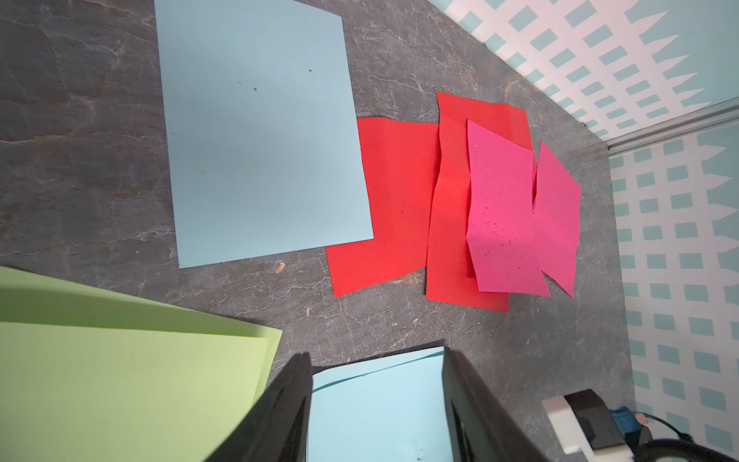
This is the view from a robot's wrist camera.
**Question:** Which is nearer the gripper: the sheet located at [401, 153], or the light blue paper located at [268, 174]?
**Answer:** light blue paper

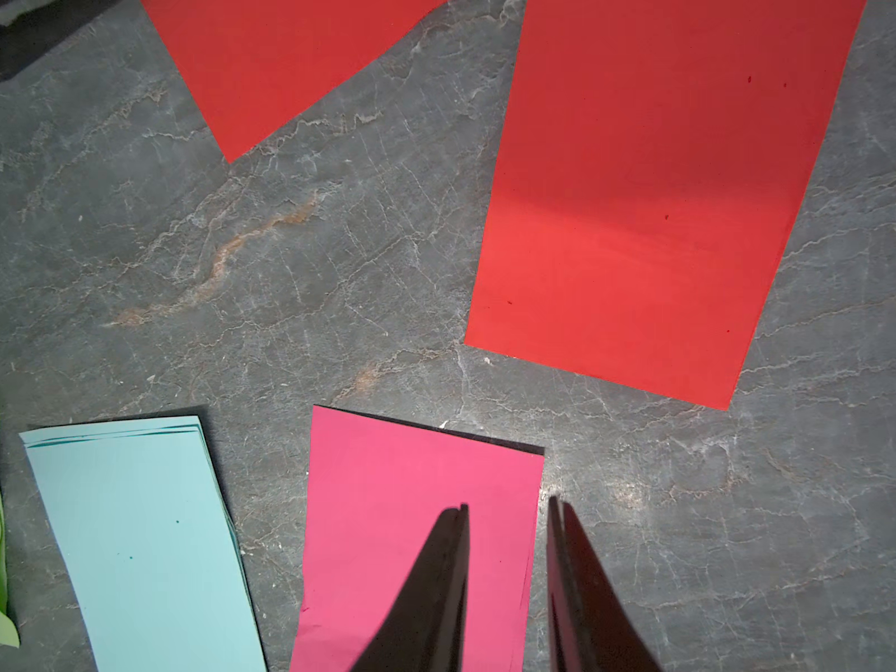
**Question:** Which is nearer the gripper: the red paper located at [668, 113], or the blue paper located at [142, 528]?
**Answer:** red paper

